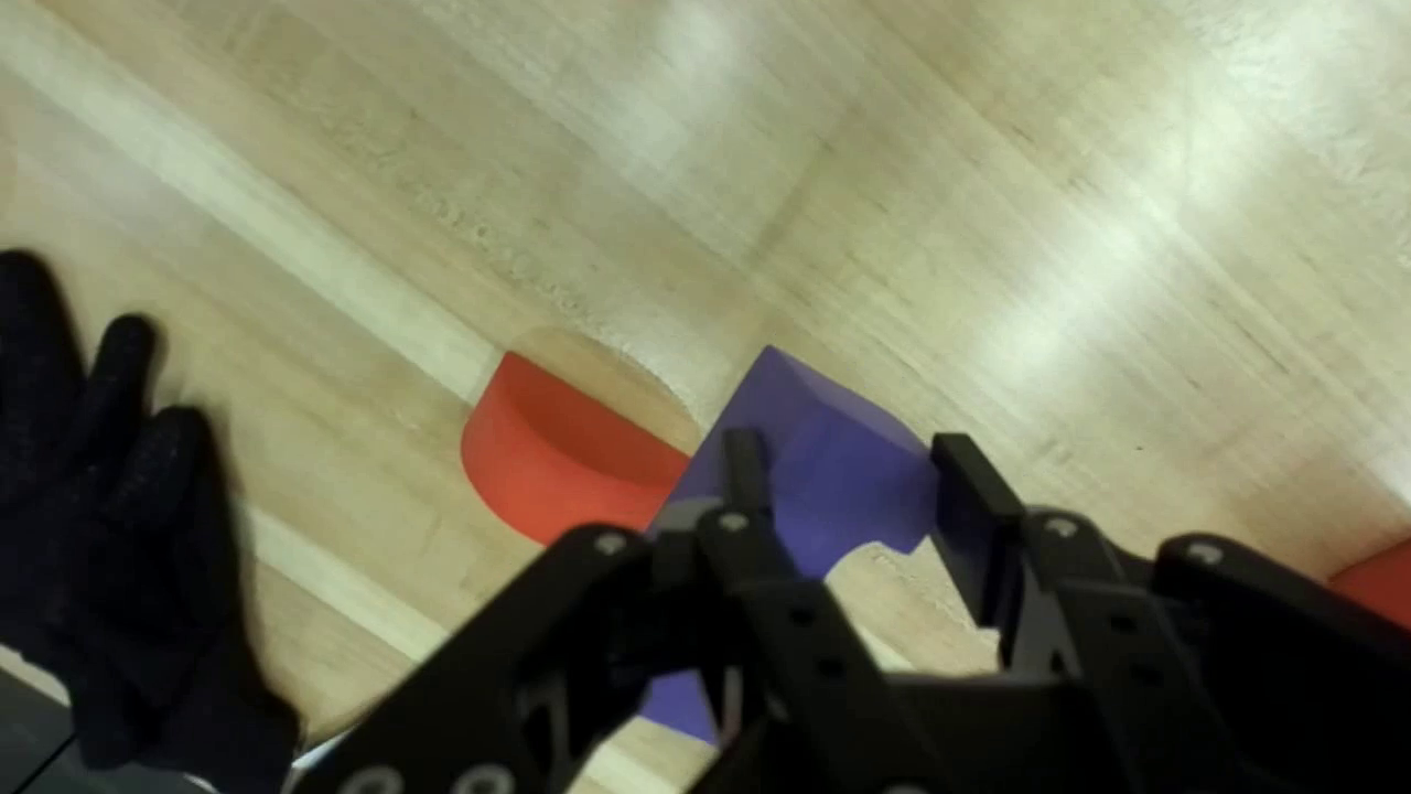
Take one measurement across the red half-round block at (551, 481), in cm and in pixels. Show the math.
True span ≈ 5.2 cm
Edges: (521, 532), (600, 402)
Span in the image = sqrt((600 - 521)^2 + (532 - 402)^2) = 152 px
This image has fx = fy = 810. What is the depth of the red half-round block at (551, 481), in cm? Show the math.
Distance = focal length * true span / span in the image = 810 * 5.2 / 152 = 27.7 cm
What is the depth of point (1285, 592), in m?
0.108
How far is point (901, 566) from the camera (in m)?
0.302
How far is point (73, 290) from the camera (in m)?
0.304
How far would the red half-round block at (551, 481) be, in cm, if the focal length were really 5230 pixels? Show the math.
Distance = focal length * true span / span in the image = 5230 * 5.2 / 152 = 178.9 cm
